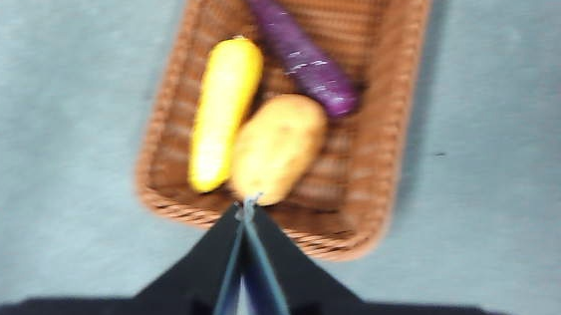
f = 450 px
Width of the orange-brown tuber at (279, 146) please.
59 mm

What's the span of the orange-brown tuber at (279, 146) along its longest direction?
94 mm

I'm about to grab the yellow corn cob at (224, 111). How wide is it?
40 mm

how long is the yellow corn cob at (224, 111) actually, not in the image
133 mm

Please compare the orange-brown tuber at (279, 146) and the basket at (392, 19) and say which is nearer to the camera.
The orange-brown tuber

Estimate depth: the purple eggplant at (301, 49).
363 mm

